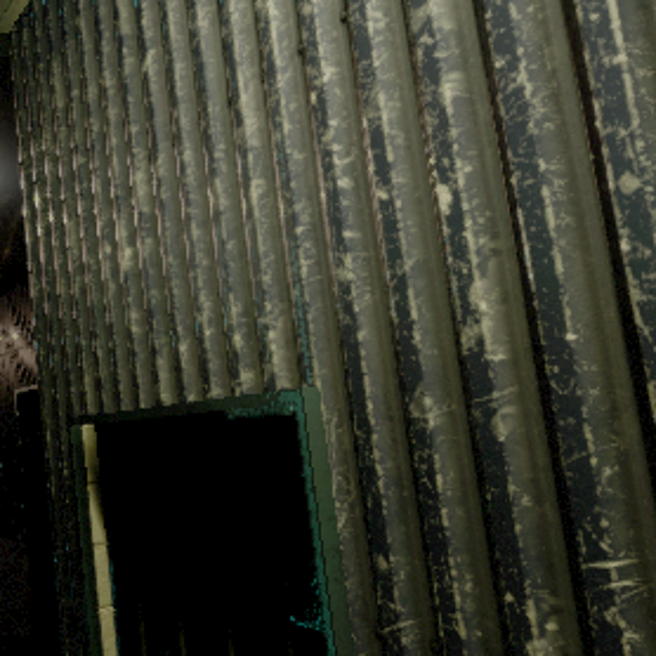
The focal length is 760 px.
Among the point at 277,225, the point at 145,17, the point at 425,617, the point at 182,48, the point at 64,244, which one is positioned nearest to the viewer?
the point at 425,617

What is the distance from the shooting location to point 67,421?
3032 millimetres

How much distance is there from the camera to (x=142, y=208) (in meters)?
2.56

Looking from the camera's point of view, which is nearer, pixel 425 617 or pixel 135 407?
pixel 425 617

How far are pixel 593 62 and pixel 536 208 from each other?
255 millimetres

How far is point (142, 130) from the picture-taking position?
254 centimetres

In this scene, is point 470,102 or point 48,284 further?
point 48,284

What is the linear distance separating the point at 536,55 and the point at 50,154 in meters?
2.41

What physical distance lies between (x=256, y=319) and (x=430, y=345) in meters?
0.61

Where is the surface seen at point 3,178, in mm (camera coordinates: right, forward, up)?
(-2436, 5287, 1128)

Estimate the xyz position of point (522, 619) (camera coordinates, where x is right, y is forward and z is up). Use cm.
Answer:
(34, 151, -54)

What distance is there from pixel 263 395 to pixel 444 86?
88cm

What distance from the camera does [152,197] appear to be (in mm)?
2506

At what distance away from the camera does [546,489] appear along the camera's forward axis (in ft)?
4.78

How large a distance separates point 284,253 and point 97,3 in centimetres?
152

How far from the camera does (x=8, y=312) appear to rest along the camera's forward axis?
978cm

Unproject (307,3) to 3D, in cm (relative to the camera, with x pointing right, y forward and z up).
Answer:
(-6, 187, 80)

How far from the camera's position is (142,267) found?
258 cm

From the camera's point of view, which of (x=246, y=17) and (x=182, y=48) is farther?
(x=182, y=48)

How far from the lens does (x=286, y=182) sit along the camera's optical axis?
6.44ft

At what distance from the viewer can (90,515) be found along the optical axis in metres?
3.01

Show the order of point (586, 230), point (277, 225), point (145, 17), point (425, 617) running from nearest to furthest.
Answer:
1. point (586, 230)
2. point (425, 617)
3. point (277, 225)
4. point (145, 17)

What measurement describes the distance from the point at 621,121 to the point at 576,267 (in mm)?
245
